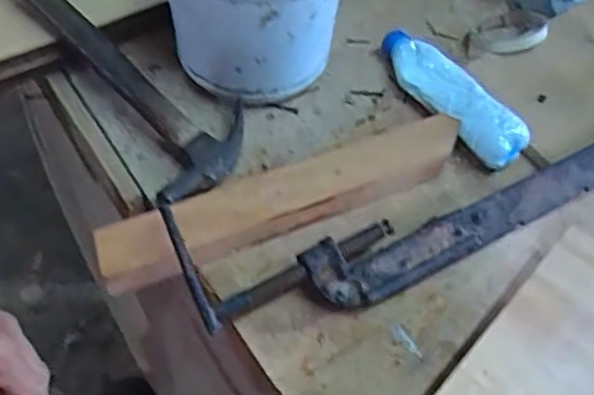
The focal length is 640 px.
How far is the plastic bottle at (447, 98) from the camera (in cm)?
66.2
